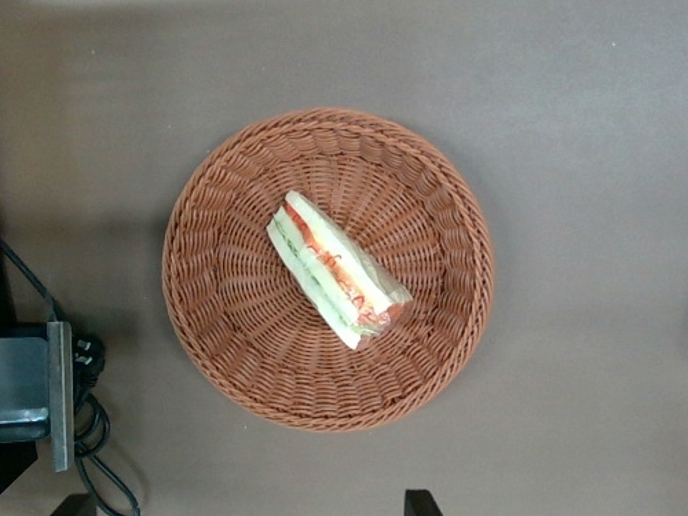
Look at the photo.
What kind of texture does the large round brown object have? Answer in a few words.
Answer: A woven wicker texture
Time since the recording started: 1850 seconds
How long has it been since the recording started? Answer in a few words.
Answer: 1850 seconds
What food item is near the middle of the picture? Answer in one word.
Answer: Sandwich
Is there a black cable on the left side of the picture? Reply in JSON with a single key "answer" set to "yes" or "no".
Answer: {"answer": "yes"}
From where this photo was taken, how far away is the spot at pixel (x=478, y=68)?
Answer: Roughly 48.0 cm.
